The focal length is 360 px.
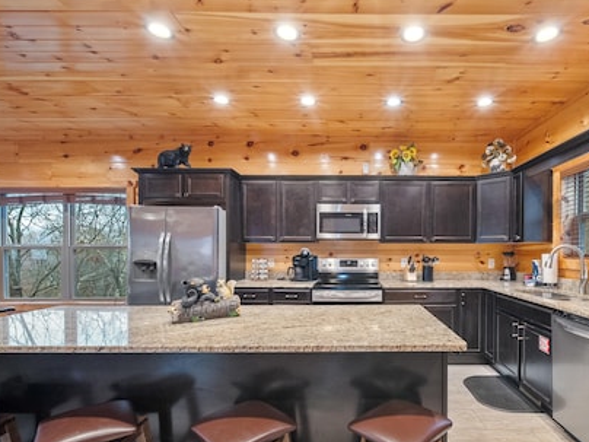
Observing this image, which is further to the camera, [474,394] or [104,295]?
[104,295]

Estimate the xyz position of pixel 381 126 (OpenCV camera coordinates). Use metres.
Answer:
(1.03, -1.07, 4.14)

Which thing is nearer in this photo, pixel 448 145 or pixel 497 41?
pixel 497 41

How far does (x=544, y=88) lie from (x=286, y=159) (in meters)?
2.90

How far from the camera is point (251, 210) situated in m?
4.47

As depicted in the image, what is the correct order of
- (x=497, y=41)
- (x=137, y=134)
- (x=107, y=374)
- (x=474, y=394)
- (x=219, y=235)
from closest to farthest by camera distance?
(x=107, y=374) < (x=497, y=41) < (x=474, y=394) < (x=219, y=235) < (x=137, y=134)

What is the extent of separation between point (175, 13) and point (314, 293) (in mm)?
2621

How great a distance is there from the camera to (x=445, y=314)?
145 inches

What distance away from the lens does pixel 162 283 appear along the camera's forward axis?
3.83m

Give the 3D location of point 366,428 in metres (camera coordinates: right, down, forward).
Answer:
(0.28, 0.79, 1.27)

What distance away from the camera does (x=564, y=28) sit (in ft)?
7.09

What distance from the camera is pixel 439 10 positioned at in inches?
83.7

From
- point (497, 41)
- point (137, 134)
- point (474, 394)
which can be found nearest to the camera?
point (497, 41)

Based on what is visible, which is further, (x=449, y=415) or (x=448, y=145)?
(x=448, y=145)

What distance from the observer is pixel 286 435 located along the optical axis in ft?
4.88

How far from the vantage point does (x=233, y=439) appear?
50.4 inches

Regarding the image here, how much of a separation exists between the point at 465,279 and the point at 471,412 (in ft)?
6.43

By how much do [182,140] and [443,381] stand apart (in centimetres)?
432

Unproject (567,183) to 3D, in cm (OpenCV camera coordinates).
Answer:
(270, -38, 321)

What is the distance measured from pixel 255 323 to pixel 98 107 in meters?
3.25

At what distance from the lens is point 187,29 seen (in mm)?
2585

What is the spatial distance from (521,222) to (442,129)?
1399 millimetres

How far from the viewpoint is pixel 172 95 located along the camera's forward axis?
3.66 metres
